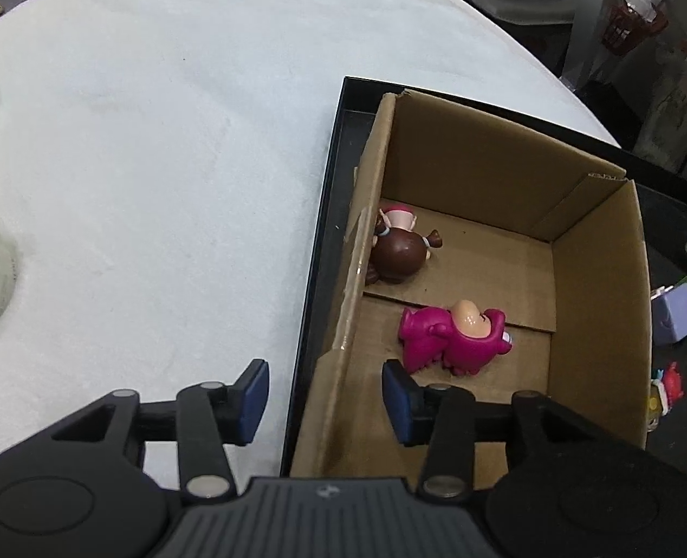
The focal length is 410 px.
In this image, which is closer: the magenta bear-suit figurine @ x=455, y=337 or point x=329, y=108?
The magenta bear-suit figurine @ x=455, y=337 sits closer.
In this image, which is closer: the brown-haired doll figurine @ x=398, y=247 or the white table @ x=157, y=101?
The brown-haired doll figurine sits closer.
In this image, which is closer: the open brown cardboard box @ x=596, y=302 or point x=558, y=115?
The open brown cardboard box @ x=596, y=302 sits closer.
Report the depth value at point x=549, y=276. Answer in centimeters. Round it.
Approximately 25 cm.
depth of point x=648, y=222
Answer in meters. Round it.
It's roughly 0.29 m from the lens.
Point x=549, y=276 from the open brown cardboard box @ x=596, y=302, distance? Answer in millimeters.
The distance is about 49 mm.
